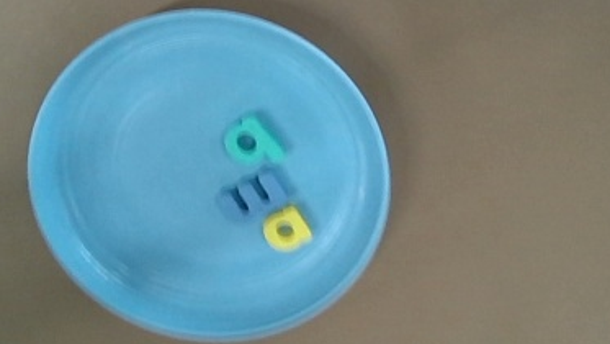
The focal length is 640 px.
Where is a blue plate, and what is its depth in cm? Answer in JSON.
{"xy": [151, 187], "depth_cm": 37.1}
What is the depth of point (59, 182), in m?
0.357
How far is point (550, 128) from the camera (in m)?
0.355
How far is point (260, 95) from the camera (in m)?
0.348
